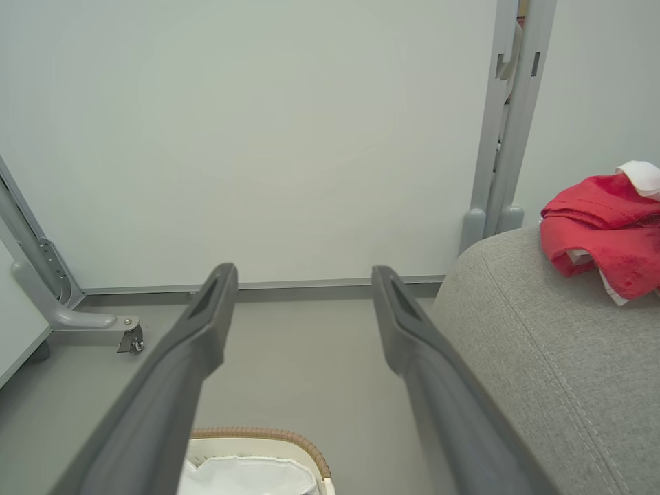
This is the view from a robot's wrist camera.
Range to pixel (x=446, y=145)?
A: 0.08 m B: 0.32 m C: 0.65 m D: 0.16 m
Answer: C
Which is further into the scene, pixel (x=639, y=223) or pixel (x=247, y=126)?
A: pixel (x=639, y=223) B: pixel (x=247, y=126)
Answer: B
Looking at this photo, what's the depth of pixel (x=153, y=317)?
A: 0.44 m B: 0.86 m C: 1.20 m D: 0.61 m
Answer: B
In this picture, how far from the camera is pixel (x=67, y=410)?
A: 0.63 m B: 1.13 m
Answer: A
